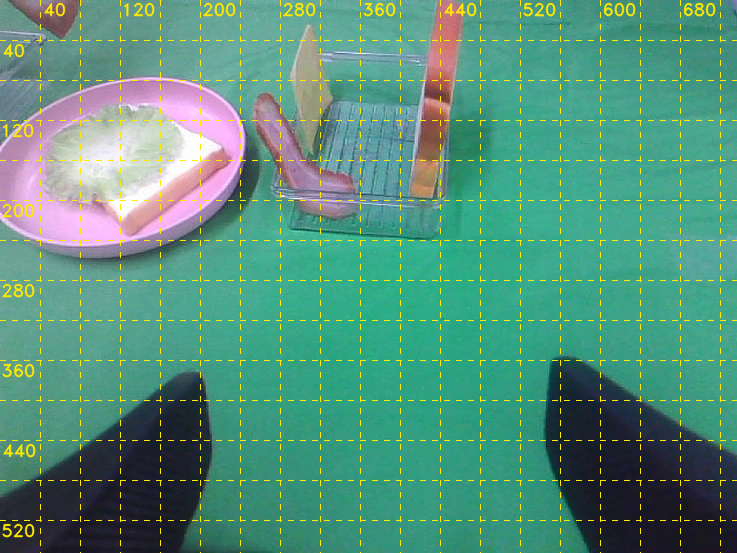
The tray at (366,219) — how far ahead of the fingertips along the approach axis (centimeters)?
33.6 cm from the fingertips.
